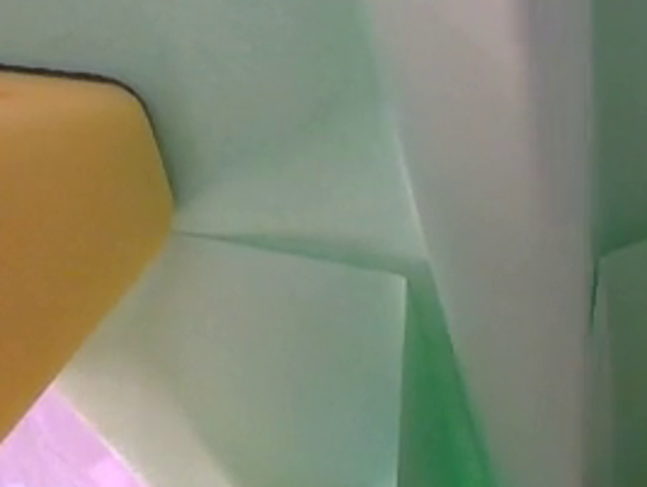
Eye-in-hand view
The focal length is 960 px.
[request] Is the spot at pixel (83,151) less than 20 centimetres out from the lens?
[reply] Yep.
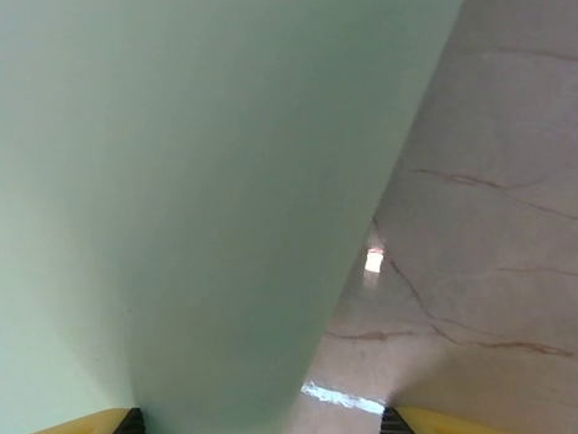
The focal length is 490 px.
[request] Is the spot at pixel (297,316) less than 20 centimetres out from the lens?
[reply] Yep.
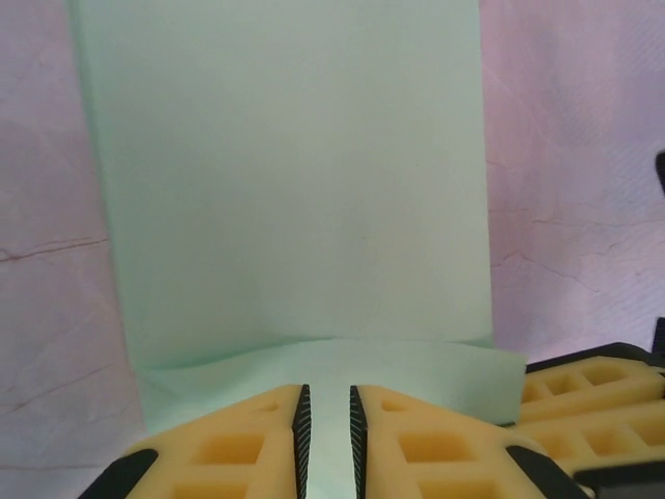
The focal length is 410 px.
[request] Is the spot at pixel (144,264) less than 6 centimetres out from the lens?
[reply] Nope.
